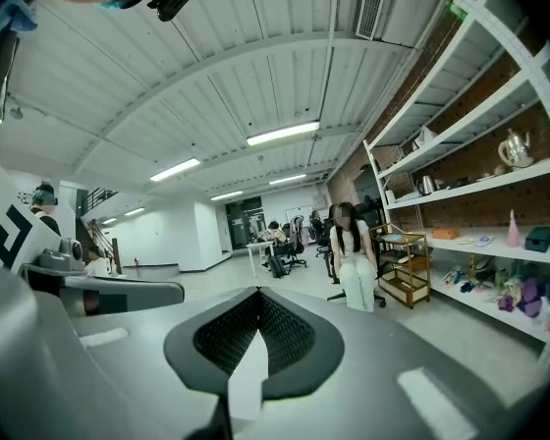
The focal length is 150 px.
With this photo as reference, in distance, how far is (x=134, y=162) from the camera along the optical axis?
2.148 meters

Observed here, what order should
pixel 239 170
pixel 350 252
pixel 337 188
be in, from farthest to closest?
1. pixel 337 188
2. pixel 239 170
3. pixel 350 252

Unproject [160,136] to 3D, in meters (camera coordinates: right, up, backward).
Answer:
(-1.841, 1.375, -1.822)

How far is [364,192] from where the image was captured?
2.562 metres

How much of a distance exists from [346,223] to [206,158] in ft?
9.909

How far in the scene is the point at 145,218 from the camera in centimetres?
449.4

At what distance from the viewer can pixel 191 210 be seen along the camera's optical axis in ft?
14.207

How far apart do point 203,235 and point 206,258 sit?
2.558ft

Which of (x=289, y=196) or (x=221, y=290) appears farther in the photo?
(x=289, y=196)

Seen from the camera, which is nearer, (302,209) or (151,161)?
(151,161)

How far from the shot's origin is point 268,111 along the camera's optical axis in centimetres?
201.8

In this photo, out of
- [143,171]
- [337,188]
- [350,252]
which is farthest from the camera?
[337,188]

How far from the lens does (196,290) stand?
2.696m

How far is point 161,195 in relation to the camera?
13.290ft

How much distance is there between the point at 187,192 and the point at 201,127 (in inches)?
118.43

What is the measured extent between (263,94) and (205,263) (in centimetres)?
460.8

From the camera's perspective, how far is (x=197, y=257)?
4.231 m

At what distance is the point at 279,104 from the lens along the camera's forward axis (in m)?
1.907

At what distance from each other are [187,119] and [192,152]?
3.123 feet

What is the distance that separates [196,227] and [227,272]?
1.734m

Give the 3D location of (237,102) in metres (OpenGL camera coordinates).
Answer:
(-0.501, 1.641, -1.705)

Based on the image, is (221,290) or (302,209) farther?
(302,209)

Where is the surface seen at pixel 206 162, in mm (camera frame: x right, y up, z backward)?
(-1506, 1284, -2978)
